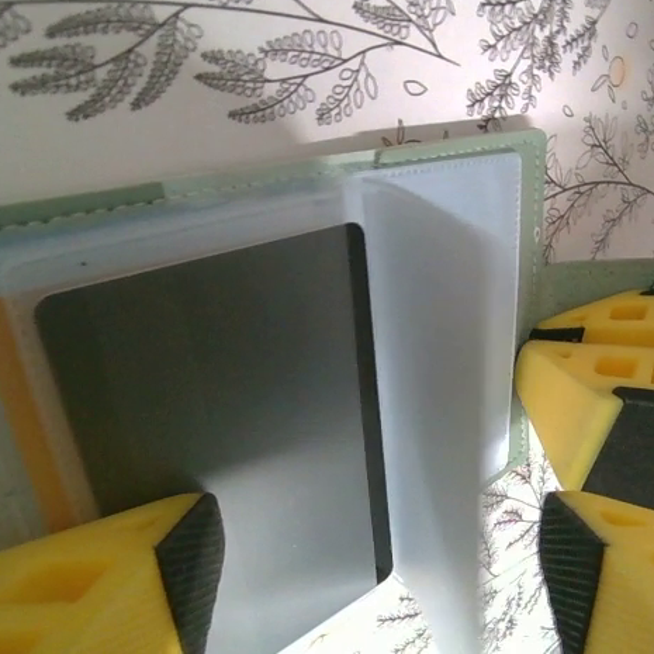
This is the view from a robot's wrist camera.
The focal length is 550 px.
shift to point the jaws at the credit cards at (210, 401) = left: 3 centimeters, then up: 1 centimeter
